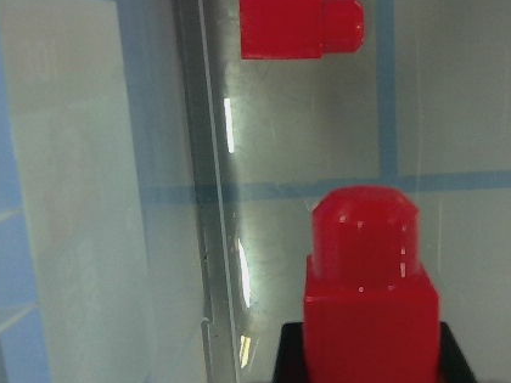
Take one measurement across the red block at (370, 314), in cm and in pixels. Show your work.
Actual size ≈ 3.0 cm
Edges: (304, 314), (437, 314)
Size in the image = 437 - 304 = 133 px
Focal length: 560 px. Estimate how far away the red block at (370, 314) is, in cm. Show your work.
Distance from the camera = focal length · actual size / size in the image = 560 · 3.0 / 133 = 12.6 cm
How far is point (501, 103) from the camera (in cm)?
30.1
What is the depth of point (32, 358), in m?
0.157
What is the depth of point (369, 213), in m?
0.131
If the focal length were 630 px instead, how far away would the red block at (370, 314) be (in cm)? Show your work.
Distance from the camera = focal length · actual size / size in the image = 630 · 3.0 / 133 = 14.2 cm
